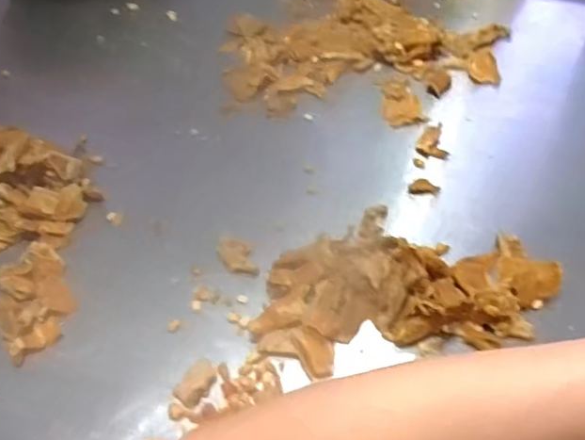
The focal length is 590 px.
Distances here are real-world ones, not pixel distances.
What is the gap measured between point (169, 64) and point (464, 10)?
454 millimetres

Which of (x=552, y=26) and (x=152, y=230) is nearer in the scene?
(x=152, y=230)

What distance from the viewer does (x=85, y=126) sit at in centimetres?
76.3

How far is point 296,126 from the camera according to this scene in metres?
0.74

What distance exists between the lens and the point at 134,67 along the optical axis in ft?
2.81

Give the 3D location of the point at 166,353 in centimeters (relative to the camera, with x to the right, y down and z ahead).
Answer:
(-11.3, 12.1, 52.4)

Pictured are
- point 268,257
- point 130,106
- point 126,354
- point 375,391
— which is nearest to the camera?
point 375,391

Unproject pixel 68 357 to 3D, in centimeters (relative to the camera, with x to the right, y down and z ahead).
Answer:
(-20.1, 12.5, 52.8)

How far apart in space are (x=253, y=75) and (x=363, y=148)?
0.600 ft

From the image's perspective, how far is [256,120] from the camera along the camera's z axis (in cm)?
75.1

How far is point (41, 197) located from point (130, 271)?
0.14 meters

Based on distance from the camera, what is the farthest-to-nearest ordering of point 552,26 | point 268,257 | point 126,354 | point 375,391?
point 552,26 > point 268,257 > point 126,354 > point 375,391

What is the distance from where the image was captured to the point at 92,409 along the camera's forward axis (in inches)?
19.42

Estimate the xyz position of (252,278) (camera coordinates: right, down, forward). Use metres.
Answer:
(-0.039, 0.059, 0.581)

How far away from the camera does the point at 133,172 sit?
69.0 centimetres

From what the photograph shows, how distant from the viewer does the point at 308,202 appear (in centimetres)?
66.4

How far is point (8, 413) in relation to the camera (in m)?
0.49

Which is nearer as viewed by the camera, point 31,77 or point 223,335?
point 223,335

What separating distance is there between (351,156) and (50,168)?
33.8 cm

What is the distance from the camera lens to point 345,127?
73.7cm

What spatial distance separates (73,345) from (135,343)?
58mm

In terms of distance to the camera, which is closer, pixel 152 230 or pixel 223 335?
pixel 223 335

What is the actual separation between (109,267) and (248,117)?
272mm
